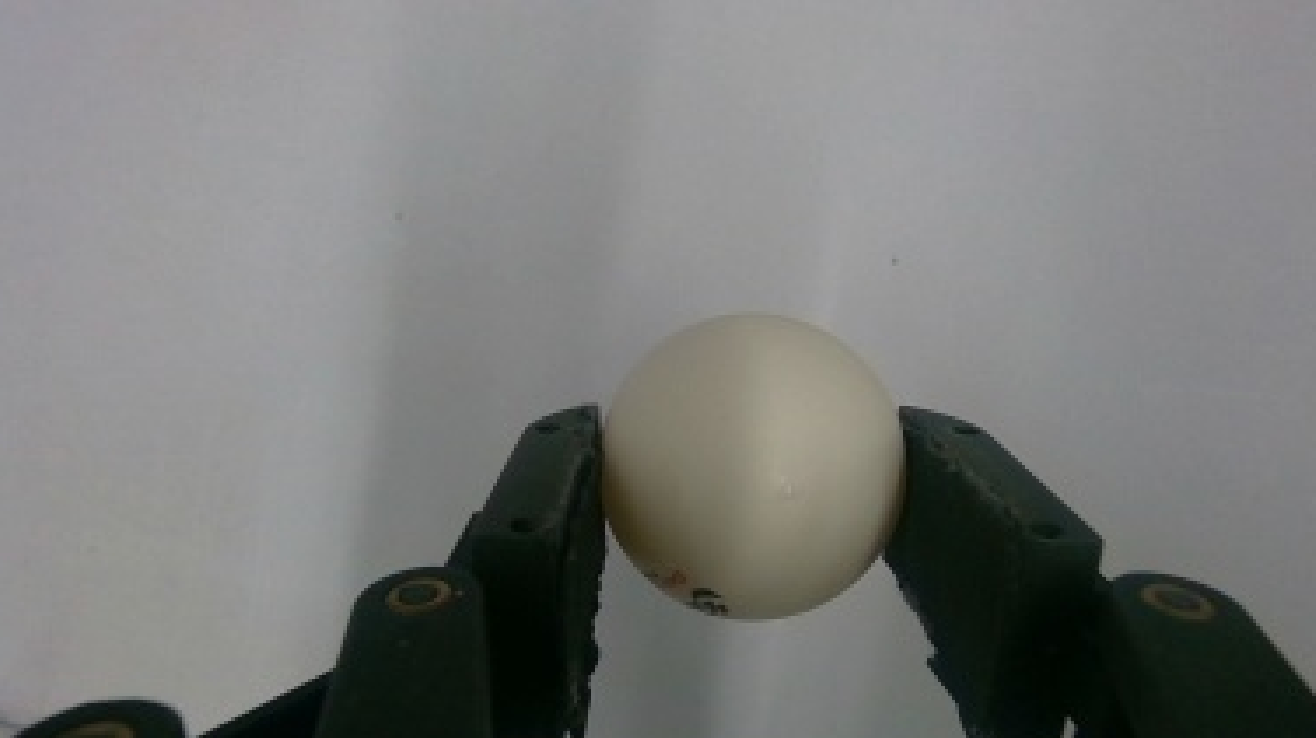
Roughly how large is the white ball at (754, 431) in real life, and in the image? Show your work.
Real size: about 3.4 cm
Edges: (754, 316), (754, 617)
Size in the image = 617 - 316 = 301 px
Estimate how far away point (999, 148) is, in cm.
17.8
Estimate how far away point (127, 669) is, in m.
0.213
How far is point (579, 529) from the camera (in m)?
0.077
